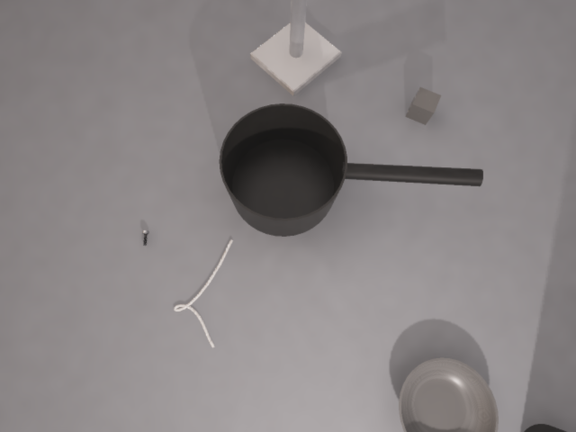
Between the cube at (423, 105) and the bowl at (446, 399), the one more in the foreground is the bowl.
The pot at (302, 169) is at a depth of 57.9 centimeters.
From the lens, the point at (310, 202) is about 56.4 centimeters away.
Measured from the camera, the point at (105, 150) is 58.7 centimeters away.
